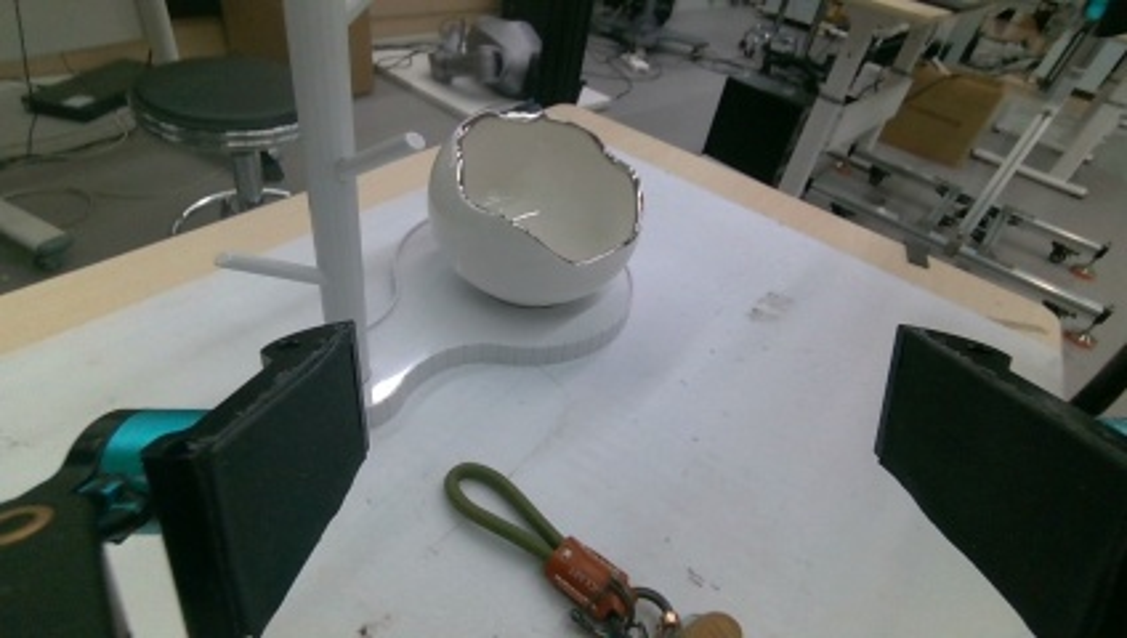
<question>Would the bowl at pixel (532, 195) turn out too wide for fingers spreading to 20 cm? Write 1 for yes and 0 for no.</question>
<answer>0</answer>
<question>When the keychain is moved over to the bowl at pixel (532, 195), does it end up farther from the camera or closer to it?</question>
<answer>farther</answer>
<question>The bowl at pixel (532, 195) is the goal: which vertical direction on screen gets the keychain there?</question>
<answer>up</answer>
